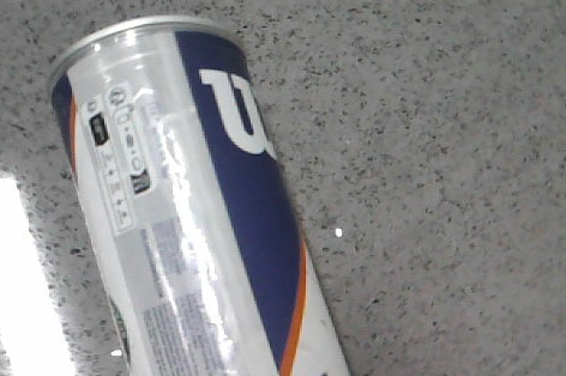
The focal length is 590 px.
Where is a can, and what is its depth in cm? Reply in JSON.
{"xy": [222, 321], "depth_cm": 16.5}
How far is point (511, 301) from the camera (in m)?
0.264
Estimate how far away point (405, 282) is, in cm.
25.5
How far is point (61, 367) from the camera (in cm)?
22.0
